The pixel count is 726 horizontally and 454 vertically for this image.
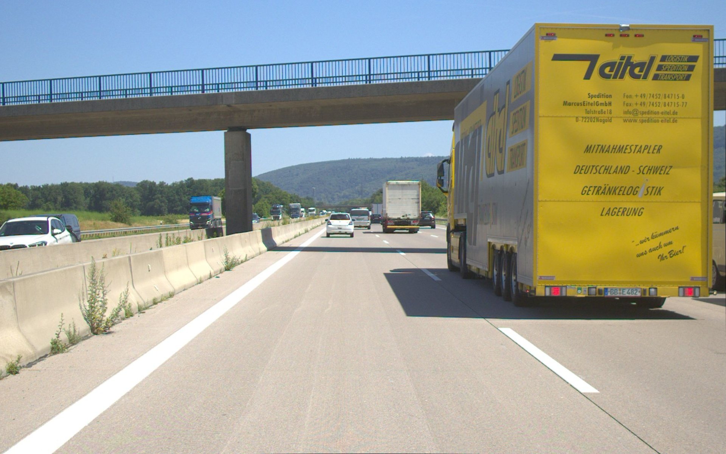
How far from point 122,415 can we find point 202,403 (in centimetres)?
75

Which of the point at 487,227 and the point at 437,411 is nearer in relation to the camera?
the point at 437,411

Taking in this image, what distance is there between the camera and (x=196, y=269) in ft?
86.8

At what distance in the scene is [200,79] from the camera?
52245 millimetres

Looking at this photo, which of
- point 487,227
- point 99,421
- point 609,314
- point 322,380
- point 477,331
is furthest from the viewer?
point 487,227

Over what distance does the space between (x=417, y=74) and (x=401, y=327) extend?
32836 mm

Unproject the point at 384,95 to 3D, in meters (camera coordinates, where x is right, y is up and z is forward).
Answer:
(0.91, 4.84, 49.76)

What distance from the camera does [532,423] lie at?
9.28 m

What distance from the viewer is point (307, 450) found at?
8.23m

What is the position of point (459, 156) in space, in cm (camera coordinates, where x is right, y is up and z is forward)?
(252, 167, 3299)

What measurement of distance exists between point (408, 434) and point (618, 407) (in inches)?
85.5

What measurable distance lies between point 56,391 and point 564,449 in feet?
15.0

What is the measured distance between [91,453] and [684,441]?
389 cm

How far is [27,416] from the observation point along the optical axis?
9564 mm

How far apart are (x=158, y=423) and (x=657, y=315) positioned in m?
11.5

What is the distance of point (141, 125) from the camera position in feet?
179

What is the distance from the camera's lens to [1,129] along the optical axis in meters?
57.2

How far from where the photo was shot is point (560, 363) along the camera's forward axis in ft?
42.6

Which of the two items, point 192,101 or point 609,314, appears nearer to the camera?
point 609,314

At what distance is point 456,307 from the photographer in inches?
802

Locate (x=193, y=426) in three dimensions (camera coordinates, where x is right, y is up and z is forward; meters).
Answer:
(-1.19, -1.44, 9.21)

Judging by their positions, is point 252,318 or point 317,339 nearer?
point 317,339

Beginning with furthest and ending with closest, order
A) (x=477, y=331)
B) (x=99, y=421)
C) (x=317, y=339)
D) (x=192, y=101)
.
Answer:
1. (x=192, y=101)
2. (x=477, y=331)
3. (x=317, y=339)
4. (x=99, y=421)
